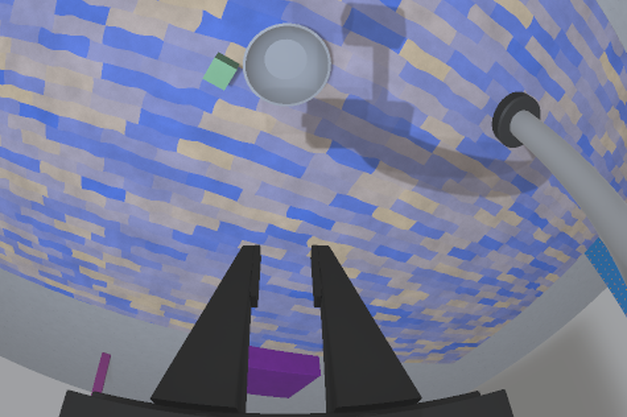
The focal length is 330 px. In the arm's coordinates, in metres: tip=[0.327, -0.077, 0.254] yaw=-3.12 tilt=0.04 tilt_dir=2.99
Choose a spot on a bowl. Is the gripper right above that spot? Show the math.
Bowl: at (287, 65)
Where the gripper would land: (274, 59)
Gap right in the image ≈ 0.014 m
Gap up in the image ≈ -0.008 m
Image right, in the arm's axes = (cos(yaw), sin(yaw)) = (cos(-3.12), sin(-3.12)) = (-1.000, -0.022)
Image up, in the arm's axes = (-sin(yaw), cos(yaw)) = (0.022, -1.000)
Move = gap right × image right + gap up × image up = 0.014 × (-1.000, -0.022) + (-0.008) × (0.022, -1.000) = (-0.014, 0.008) m
New position = tip + move = (0.327, -0.077) + (-0.014, 0.008) = (0.313, -0.069) m
Length of the move = √((-0.014)² + 0.008²) = 0.016 m
Lined up (within 0.02 m)? 0.016 < 0.02, so yes
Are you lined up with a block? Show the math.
Block: at (221, 71)
Where the gripper would land: (274, 59)
Gap right in the image ≈ -0.061 m
Gap up in the image ≈ -0.007 m
Image right, in the arm's axes = (cos(yaw), sin(yaw)) = (cos(-3.12), sin(-3.12)) = (-1.000, -0.022)
Image up, in the arm's axes = (-sin(yaw), cos(yaw)) = (0.022, -1.000)
Move = gap right × image right + gap up × image up = -0.061 × (-1.000, -0.022) + (-0.007) × (0.022, -1.000) = (0.061, 0.008) m
New position = tip + move = (0.327, -0.077) + (0.061, 0.008) = (0.388, -0.069) m
Length of the move = √(0.061² + 0.008²) = 0.062 m
Lined up (within 0.02 m)? 0.062 ≥ 0.02, so no
